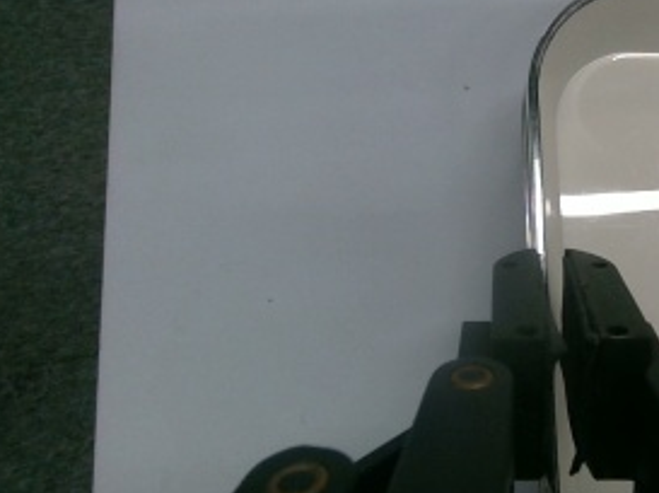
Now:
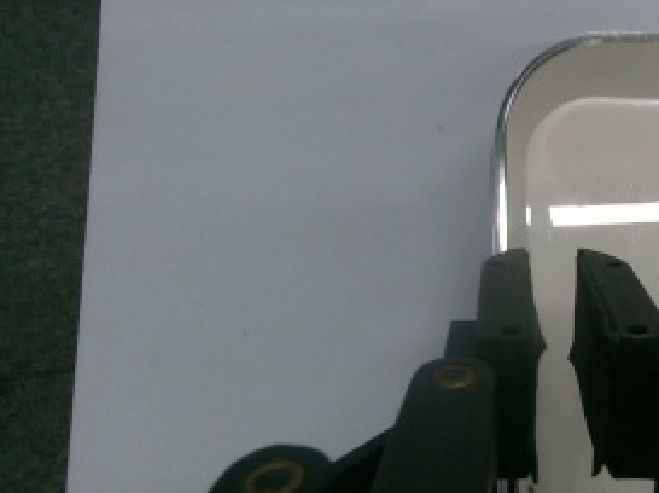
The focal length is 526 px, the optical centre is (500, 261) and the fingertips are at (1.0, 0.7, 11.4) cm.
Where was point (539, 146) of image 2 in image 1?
[570, 104]
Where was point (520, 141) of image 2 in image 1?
[551, 105]
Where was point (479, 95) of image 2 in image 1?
[509, 43]
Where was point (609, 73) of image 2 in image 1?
[645, 24]
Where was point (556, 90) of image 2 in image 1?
[588, 44]
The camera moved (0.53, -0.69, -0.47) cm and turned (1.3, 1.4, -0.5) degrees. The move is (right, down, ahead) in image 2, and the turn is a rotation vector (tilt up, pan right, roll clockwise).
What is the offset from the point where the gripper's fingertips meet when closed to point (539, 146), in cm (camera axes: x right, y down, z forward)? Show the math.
Same point in image 1: (570, 104)
Lens distortion: small
With the camera's turn undone = (570, 104) rotated by (-1.3, -1.4, 0.5) degrees = (558, 118)
Shift in y = 118 - 146 = -28 px
Pixels from centre = 118 - 261 = -143 px
Depth = (focal length * move down - pixels from centre * move ahead) / shift = (526 * (-0.69) - (-143) * (-0.47)) / (-28) = (-362.94 - 67.21) / (-28) = -430.15 / (-28) = 15.4 cm
Right of the camera = (x - centre x) * depth / focal length = (539 - 500) * 15.4 / 526 = 1.1 cm
Down from the camera = (y - centre y) * depth / focal length = (146 - 261) * 15.4 / 526 = -3.4 cm
Offset = (right, down, depth) - fingertips = (1.1, -3.4, 15.4) - (1.0, 0.7, 11.4) = (0.1, -4.1, 4.0) cm
Between the fingers? no
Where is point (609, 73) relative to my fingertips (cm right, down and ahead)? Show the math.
Same point in image 1: (645, 24)
Lens distortion: small
With the camera's turn undone = (645, 24) rotated by (-1.3, -1.4, 0.5) degrees = (632, 41)
Shift in y = 41 - 73 = -32 px
Pixels from centre = 41 - 261 = -220 px
Depth = (focal length * move down - pixels from centre * move ahead) / shift = (526 * (-0.69) - (-220) * (-0.47)) / (-32) = (-362.94 - 103.4) / (-32) = -466.34 / (-32) = 14.6 cm
Right of the camera = (x - centre x) * depth / focal length = (609 - 500) * 14.6 / 526 = 3.0 cm
Down from the camera = (y - centre y) * depth / focal length = (73 - 261) * 14.6 / 526 = -5.2 cm
Offset = (right, down, depth) - fingertips = (3.0, -5.2, 14.6) - (1.0, 0.7, 11.4) = (2.0, -5.9, 3.2) cm
Between the fingers? no
